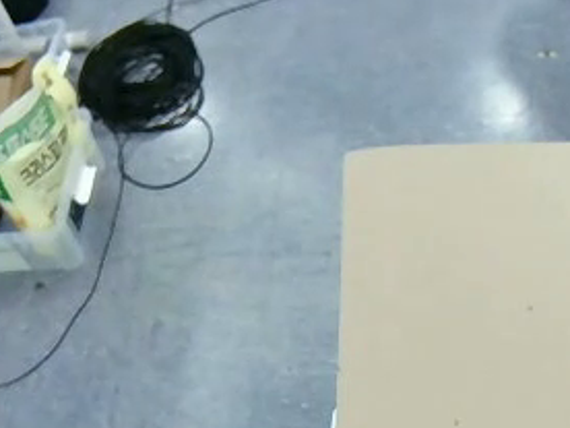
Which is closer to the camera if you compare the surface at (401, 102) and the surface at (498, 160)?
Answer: the surface at (498, 160)
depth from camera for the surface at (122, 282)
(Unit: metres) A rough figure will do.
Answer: 1.7 m
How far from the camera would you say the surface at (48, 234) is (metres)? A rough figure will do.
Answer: 1.6 m
